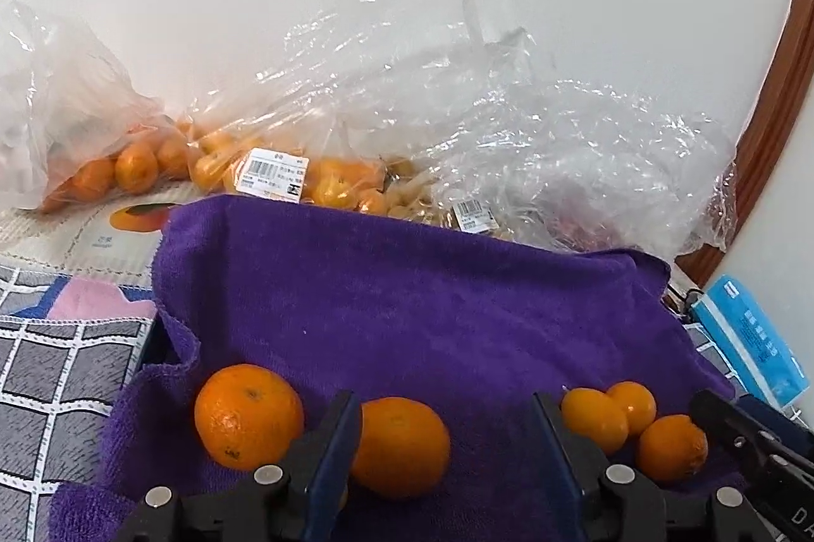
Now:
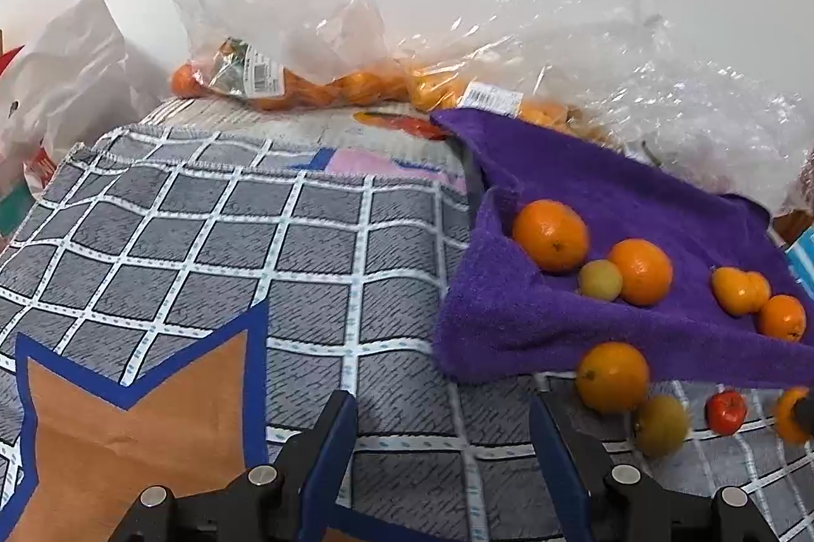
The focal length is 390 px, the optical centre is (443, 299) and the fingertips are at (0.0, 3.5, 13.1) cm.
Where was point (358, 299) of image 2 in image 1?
[34, 514]
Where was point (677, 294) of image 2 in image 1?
[494, 449]
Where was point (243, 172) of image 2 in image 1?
out of view
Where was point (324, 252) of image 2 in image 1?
[17, 445]
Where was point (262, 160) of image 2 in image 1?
[4, 302]
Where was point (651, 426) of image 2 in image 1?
out of view
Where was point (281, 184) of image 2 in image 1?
[7, 340]
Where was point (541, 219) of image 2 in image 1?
[220, 405]
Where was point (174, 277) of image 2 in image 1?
out of view
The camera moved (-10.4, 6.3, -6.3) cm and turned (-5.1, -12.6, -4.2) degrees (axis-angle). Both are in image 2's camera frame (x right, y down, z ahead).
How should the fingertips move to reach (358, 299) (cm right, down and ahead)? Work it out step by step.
Match in image 1: (34, 514)
Lens distortion: too large to triangulate
Depth by eye: about 16.4 cm
Right of the camera = (x - centre x) * depth / focal length = (358 - 443) * 16.4 / 390 = -3.6 cm
Down from the camera = (y - centre y) * depth / focal length = (299 - 299) * 16.4 / 390 = 0.0 cm
Offset = (right, down, depth) - fingertips = (-3.6, 0.0, 16.4) - (0.0, 3.5, 13.1) = (-3.6, -3.5, 3.3) cm
Between the fingers? no
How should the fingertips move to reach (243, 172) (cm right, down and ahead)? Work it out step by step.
Match in image 1: out of view, so can't triangulate
Depth by eye: about 20.9 cm
Right of the camera: about -12.3 cm
Down from the camera: about -7.9 cm
Offset = (right, down, depth) - fingertips = (-12.3, -7.9, 20.9) - (0.0, 3.5, 13.1) = (-12.3, -11.4, 7.8) cm
Between the fingers? no
